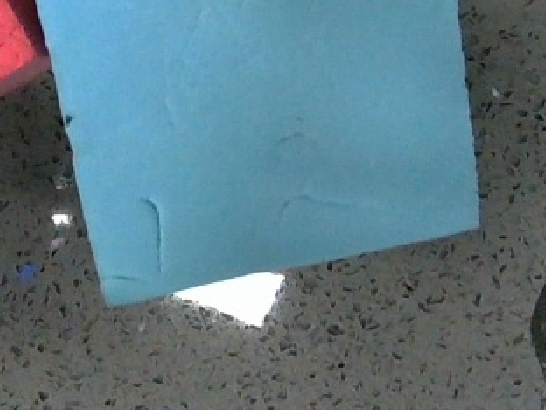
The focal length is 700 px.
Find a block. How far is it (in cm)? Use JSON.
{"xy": [254, 42], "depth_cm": 10.5}
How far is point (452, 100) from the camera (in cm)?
10.8
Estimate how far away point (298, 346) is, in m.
0.175
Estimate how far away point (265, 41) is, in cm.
10.5
